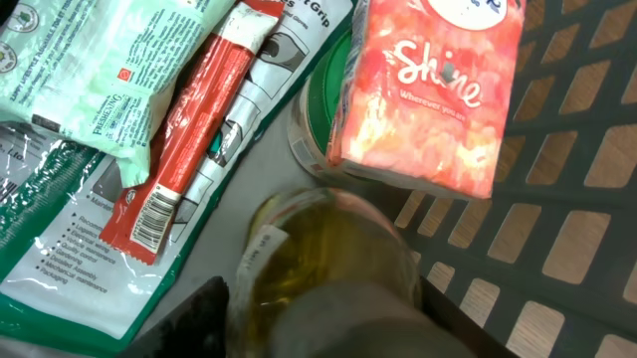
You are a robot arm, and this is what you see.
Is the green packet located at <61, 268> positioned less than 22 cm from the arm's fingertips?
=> yes
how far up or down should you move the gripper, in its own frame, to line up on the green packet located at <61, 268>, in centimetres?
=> 3.9 cm down
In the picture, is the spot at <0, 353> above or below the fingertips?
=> below
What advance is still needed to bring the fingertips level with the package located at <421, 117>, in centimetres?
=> around 2.5 cm
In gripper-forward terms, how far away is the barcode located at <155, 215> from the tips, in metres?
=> around 0.066 m
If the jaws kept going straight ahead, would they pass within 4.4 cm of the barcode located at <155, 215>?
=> no
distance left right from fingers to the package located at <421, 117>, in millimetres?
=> 32 mm right
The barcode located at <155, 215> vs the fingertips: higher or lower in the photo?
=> higher
